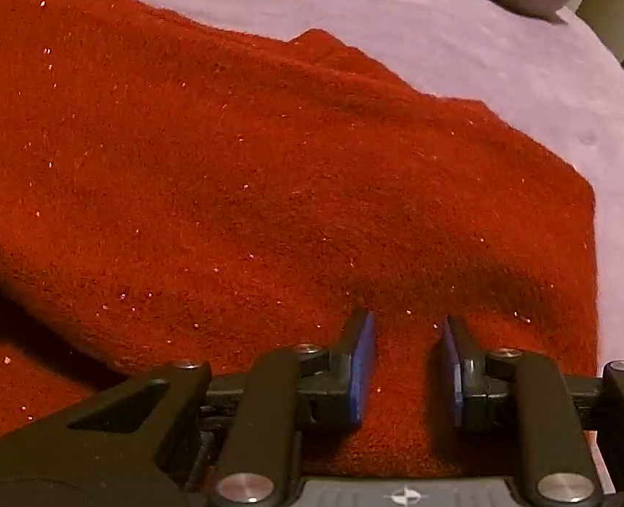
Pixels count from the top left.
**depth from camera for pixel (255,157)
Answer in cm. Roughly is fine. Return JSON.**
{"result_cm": 18}

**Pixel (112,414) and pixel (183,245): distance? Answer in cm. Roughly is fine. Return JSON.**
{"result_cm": 8}

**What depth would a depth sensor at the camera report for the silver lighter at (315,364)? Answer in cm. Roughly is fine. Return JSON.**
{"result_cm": null}

